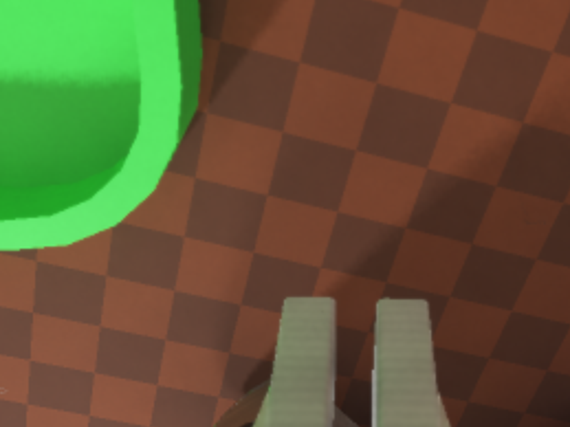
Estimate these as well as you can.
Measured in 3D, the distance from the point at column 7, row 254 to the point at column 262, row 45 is 60 millimeters.
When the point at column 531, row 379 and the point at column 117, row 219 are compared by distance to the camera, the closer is the point at column 117, row 219.
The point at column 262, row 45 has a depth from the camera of 105 millimeters.
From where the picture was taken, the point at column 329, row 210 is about 119 millimeters away.
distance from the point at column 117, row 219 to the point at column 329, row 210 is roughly 33 millimeters
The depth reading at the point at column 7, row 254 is 131 millimeters.
